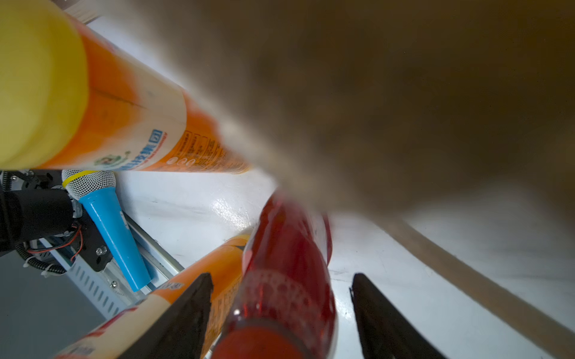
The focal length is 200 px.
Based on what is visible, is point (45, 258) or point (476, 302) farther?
point (45, 258)

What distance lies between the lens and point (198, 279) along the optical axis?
8.6 centimetres

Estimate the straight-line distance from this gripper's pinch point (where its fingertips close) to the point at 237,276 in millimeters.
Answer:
88

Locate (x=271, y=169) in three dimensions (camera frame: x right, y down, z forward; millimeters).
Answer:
(-12, -3, 241)

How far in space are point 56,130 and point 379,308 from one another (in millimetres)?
117

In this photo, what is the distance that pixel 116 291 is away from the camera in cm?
28.8

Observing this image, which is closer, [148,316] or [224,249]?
[148,316]

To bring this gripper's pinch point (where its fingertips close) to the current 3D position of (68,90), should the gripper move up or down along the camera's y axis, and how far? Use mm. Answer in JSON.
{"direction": "up", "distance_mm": 73}

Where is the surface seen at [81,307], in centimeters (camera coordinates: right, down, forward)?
(-30.1, 19.1, 30.3)

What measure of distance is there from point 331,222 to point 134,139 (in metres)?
0.20

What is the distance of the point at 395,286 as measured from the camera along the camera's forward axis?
0.688ft

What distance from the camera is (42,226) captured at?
0.26 m

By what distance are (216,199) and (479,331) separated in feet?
0.99

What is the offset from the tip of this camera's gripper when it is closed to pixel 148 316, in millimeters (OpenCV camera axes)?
(-66, 16, 4)

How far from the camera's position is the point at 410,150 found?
0.21 metres

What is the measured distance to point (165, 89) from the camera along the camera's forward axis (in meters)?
0.10

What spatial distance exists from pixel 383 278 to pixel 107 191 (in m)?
0.35

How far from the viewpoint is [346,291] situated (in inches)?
8.68

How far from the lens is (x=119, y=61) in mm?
76

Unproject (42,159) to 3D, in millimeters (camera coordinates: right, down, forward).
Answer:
(-76, -4, 64)

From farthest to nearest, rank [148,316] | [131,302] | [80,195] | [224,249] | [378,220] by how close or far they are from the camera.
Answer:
[131,302], [80,195], [378,220], [224,249], [148,316]

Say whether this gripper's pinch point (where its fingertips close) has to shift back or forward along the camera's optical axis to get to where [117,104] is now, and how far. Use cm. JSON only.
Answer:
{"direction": "back", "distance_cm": 2.3}

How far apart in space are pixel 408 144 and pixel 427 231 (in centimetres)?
8.5

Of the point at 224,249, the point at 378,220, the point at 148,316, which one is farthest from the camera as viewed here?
the point at 378,220

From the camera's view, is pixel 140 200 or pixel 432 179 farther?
pixel 140 200

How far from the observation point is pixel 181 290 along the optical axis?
0.12 meters

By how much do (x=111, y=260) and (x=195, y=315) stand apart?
12.20 inches
